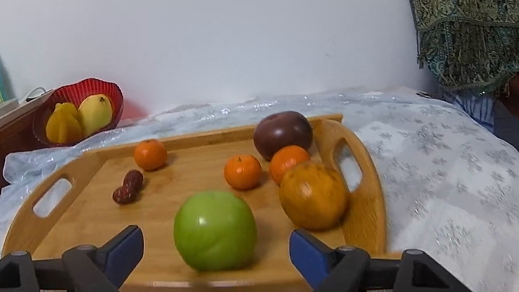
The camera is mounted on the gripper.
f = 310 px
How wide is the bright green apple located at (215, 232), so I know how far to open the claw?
5.7 cm.

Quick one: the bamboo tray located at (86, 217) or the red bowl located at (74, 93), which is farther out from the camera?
The red bowl.

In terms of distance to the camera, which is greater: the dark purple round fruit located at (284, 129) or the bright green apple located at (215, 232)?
The dark purple round fruit.

